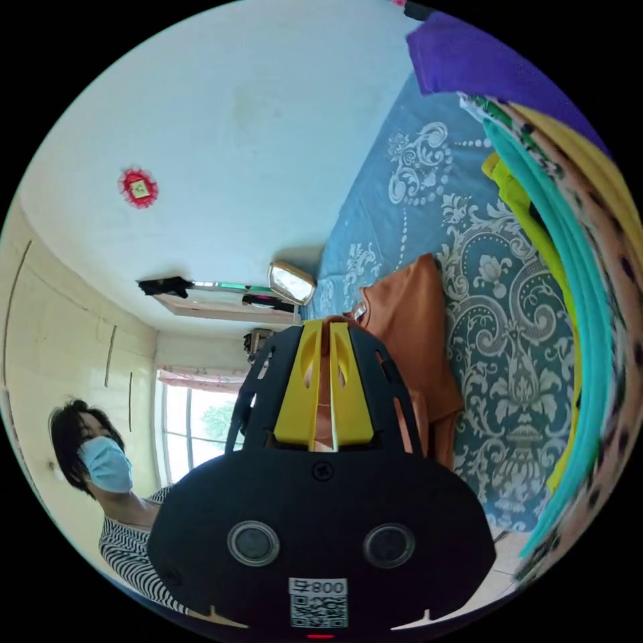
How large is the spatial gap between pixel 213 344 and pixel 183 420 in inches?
85.27

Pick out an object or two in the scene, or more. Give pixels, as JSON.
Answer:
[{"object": "bedspread", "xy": [495, 349]}, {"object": "long-sleeve", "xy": [408, 335]}]

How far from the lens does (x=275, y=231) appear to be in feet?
4.024

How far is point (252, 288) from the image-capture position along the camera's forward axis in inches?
80.18

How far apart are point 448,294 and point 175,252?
6.476 feet

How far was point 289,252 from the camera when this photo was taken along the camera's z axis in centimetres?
146.2

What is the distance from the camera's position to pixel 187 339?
3.830m

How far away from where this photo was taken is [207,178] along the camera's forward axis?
72.9 cm

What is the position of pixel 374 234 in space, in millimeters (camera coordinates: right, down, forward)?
(191, -345, 649)

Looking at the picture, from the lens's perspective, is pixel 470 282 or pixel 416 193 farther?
pixel 416 193

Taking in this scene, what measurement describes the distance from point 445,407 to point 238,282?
2.109 meters

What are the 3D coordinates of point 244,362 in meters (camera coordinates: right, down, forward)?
(-1.833, 0.837, 4.065)

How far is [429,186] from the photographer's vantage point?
35.5cm

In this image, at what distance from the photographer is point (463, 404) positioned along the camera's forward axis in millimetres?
259

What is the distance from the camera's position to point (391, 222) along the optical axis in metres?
0.537

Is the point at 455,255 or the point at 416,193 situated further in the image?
the point at 416,193

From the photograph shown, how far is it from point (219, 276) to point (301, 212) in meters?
1.237

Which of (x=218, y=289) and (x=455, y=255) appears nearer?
(x=455, y=255)
